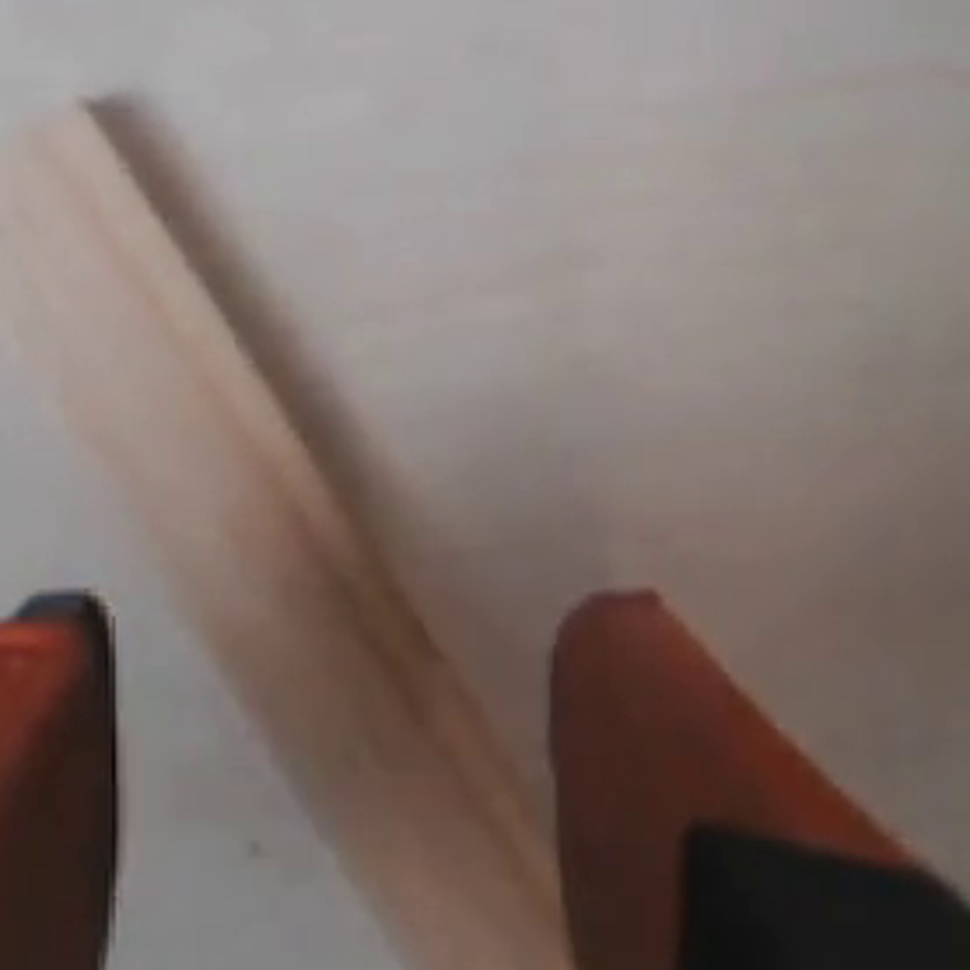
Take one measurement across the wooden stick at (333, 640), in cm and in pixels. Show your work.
Actual size ~ 1.7 cm
Endpoints: (242, 699), (401, 596)
Apparent size = sqrt((401 - 242)**2 + (699 - 596)**2) = 189 px
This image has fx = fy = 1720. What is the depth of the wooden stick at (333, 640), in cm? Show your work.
Distance from the camera = focal length * actual size / apparent size = 1720 * 1.7 / 189 = 15.5 cm
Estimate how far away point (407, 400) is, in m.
0.163
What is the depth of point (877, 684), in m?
0.169
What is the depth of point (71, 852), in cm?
10.2
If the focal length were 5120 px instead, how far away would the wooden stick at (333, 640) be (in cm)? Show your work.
Distance from the camera = focal length * actual size / apparent size = 5120 * 1.7 / 189 = 46.1 cm
